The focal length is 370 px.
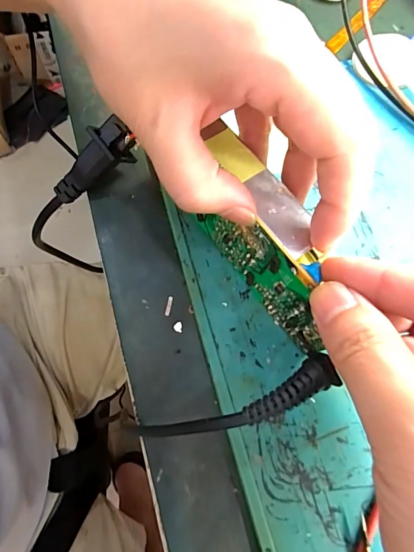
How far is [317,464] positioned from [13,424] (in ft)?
0.83

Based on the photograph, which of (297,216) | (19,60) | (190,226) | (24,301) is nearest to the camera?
(297,216)

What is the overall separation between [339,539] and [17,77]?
1407 millimetres

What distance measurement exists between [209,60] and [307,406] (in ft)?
0.53

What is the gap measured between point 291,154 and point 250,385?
0.11 metres

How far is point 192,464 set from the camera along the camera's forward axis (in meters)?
0.19

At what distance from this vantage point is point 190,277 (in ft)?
0.68

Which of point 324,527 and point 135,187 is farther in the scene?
point 135,187

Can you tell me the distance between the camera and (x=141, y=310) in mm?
204

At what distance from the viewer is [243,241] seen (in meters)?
0.18

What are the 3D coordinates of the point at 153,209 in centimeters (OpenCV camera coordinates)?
(-3.3, -4.2, 22.1)

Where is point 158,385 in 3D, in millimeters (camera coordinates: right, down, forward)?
(-25, 52, 192)

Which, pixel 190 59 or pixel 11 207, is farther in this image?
pixel 11 207

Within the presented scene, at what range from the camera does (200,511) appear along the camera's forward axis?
0.600ft

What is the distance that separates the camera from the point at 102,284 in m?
0.46

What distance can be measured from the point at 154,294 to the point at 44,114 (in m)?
1.11

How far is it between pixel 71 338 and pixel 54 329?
0.02m

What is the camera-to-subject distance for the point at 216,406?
19.4cm

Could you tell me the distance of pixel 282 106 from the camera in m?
0.12

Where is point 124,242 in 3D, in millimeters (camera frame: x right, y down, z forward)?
(-50, -21, 215)

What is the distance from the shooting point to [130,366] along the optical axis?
19.5 centimetres

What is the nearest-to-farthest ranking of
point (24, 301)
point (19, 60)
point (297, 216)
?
point (297, 216), point (24, 301), point (19, 60)

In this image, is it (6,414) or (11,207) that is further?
(11,207)
